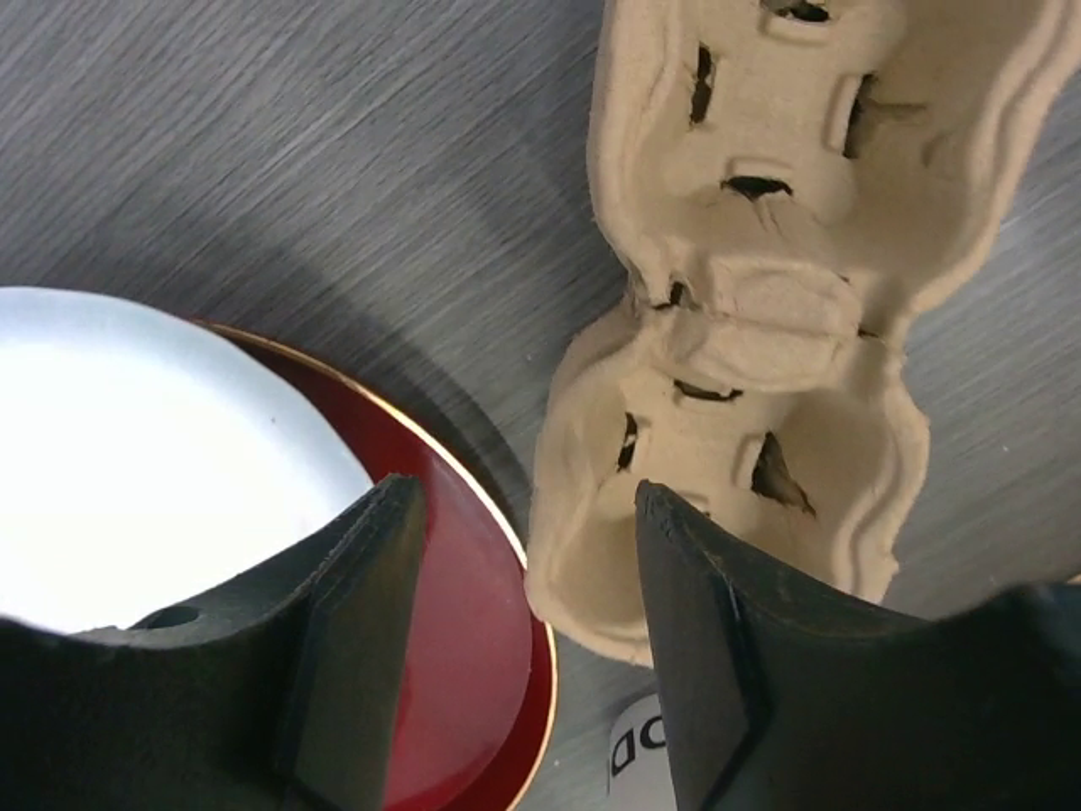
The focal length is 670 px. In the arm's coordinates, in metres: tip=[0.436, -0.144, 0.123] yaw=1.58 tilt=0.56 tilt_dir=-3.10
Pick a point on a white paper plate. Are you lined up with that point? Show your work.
White paper plate: pixel (166, 463)
Where the gripper would land: (530, 445)
Gap right in the picture ≈ -0.133 m
Gap up in the picture ≈ -0.031 m
Picture right, in the arm's axes = (cos(yaw), sin(yaw)) = (cos(1.58), sin(1.58)) = (-0.009, 1.000)
Picture up, in the arm's axes = (-sin(yaw), cos(yaw)) = (-1.000, -0.009)
Move = gap right × picture right + gap up × picture up = -0.133 × (-0.009, 1.000) + (-0.031) × (-1.000, -0.009) = (0.032, -0.133) m
Target = tip + move = (0.436, -0.144) + (0.032, -0.133) = (0.468, -0.277) m
Length of the move = √(0.032² + (-0.133)²) = 0.137 m
Lined up (within 0.02 m)? 0.137 ≥ 0.02, so no
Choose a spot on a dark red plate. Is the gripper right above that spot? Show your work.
Dark red plate: pixel (478, 688)
Where the gripper would land: (530, 445)
Gap right in the picture ≈ -0.024 m
Gap up in the picture ≈ -0.149 m
Picture right, in the arm's axes = (cos(yaw), sin(yaw)) = (cos(1.58), sin(1.58)) = (-0.009, 1.000)
Picture up, in the arm's axes = (-sin(yaw), cos(yaw)) = (-1.000, -0.009)
Move = gap right × picture right + gap up × picture up = -0.024 × (-0.009, 1.000) + (-0.149) × (-1.000, -0.009) = (0.149, -0.023) m
Target = tip + move = (0.436, -0.144) + (0.149, -0.023) = (0.585, -0.167) m
Length of the move = √(0.149² + (-0.023)²) = 0.151 m
Lined up (within 0.02 m)? 0.151 ≥ 0.02, so no
